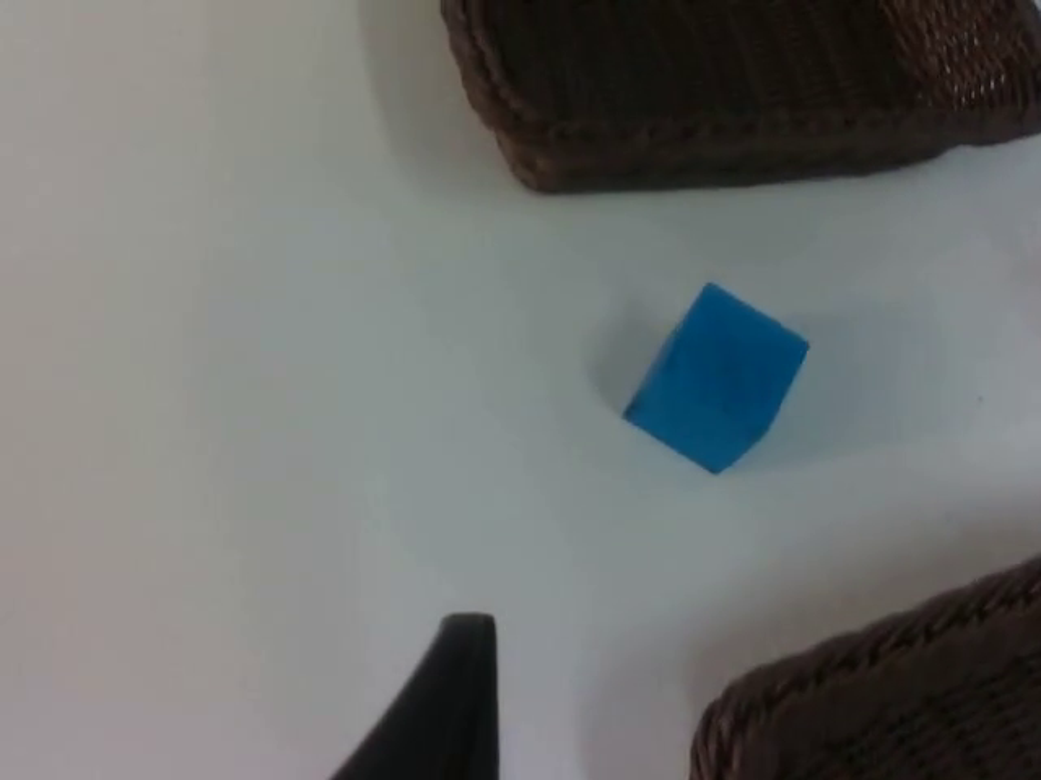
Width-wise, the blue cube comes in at 0.05 meters.
